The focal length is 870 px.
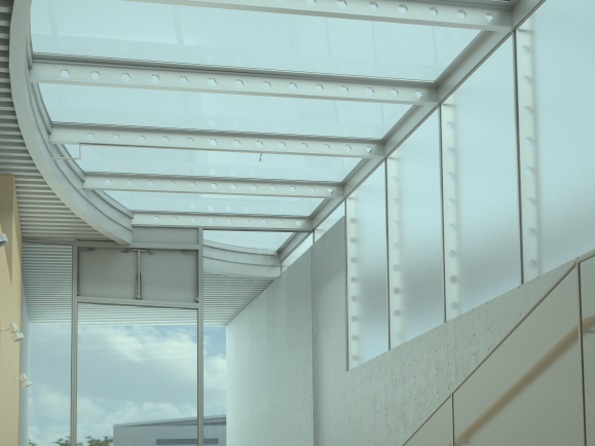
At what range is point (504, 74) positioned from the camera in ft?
30.3

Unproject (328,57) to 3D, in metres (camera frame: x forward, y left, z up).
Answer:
(9.94, -0.33, 1.68)

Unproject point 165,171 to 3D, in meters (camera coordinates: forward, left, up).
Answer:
(12.93, 1.85, 0.68)

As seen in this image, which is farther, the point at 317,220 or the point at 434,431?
the point at 317,220

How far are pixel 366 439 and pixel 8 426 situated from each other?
4.75 m

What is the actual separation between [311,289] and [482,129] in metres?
6.13

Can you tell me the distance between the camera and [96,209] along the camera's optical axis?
13.3m

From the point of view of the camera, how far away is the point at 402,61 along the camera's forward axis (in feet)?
33.3

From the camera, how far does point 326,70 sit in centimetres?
1023

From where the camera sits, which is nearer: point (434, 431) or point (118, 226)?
point (434, 431)

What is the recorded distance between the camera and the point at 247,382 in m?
14.2

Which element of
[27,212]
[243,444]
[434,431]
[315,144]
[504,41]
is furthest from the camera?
[243,444]

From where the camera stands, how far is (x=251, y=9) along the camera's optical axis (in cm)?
845

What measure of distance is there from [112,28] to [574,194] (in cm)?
463

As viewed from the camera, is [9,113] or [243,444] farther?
[243,444]

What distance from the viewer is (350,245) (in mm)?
13378

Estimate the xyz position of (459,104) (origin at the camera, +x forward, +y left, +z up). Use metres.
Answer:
(10.16, -1.78, 1.24)

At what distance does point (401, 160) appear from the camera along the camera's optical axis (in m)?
11.7

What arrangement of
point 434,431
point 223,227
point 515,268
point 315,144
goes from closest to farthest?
point 434,431 → point 515,268 → point 315,144 → point 223,227

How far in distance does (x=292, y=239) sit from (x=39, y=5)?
732 cm

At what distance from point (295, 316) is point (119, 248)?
121 inches

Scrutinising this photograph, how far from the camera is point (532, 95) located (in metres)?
8.61

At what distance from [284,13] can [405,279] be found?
3.67 m
